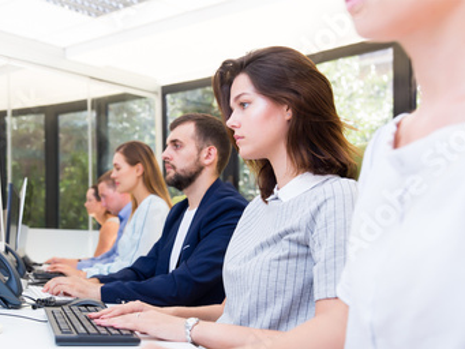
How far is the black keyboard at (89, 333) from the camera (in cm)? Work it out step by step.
Edges: (51, 332), (137, 334)
Real size ≈ 16.0 cm
Size in the image = √((137 − 51)² + (334 − 332)²) = 86 px
Focal length ≈ 560 px
Depth = focal length × real size ÷ size in the image = 560 × 16.0 ÷ 86 = 104.2 cm
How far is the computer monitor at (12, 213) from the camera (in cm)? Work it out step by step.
Edges: (14, 184), (10, 246)
Real size ≈ 29.2 cm
Size in the image = √((14 − 10)² + (246 − 184)²) = 62 px
Depth = focal length × real size ÷ size in the image = 560 × 29.2 ÷ 62 = 263.7 cm
